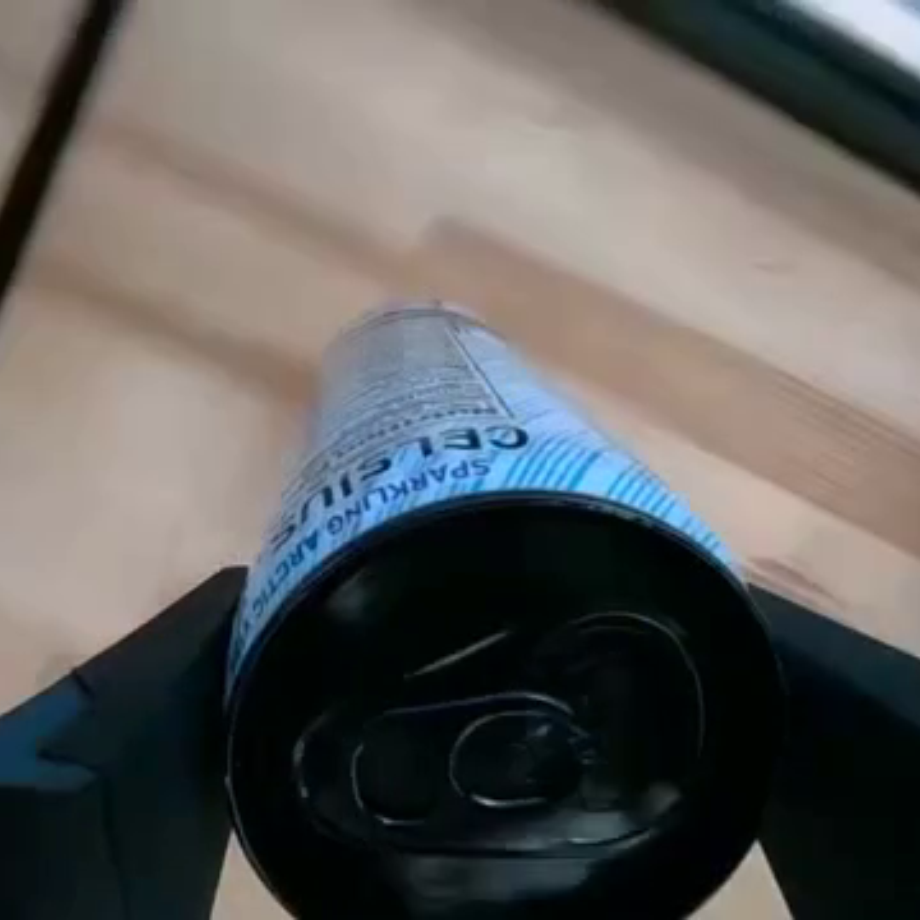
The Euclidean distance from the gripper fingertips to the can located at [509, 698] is 3 cm.
